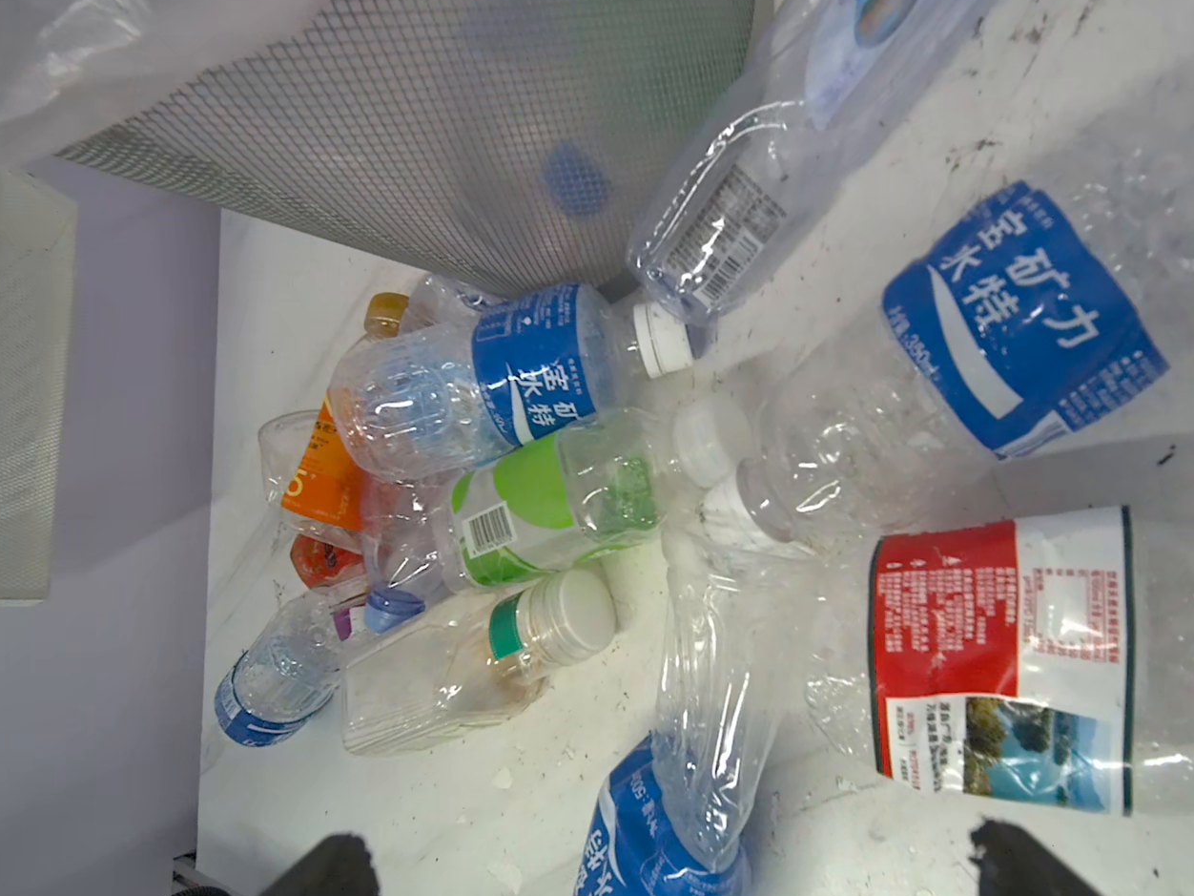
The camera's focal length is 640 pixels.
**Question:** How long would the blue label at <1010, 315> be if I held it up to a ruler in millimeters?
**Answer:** 63mm

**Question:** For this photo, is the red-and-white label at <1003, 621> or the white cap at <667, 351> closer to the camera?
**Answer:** the red-and-white label

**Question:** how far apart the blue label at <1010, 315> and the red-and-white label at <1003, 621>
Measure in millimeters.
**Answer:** 76mm

